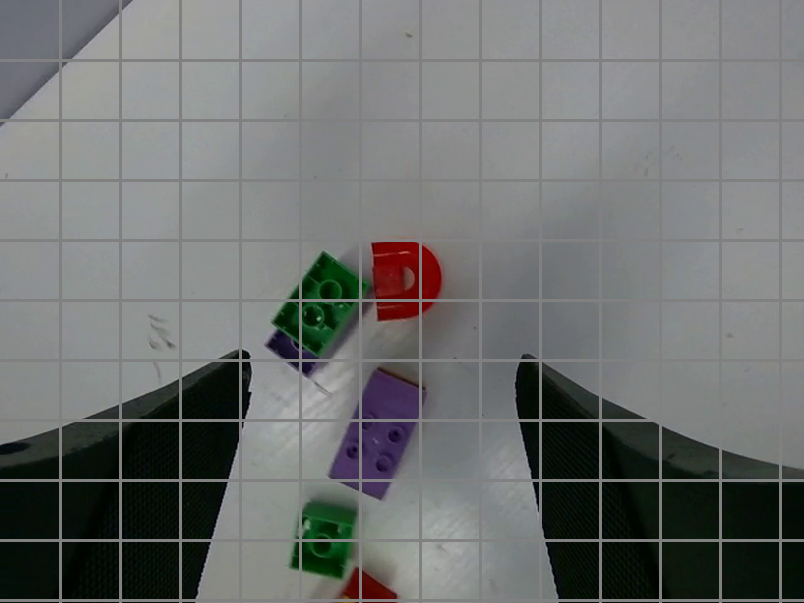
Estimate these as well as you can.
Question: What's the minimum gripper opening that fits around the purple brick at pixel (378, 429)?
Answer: Approx. 3 cm.

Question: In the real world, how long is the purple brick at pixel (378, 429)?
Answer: Approx. 6 cm.

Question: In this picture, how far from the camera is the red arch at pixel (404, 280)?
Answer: Approx. 29 cm.

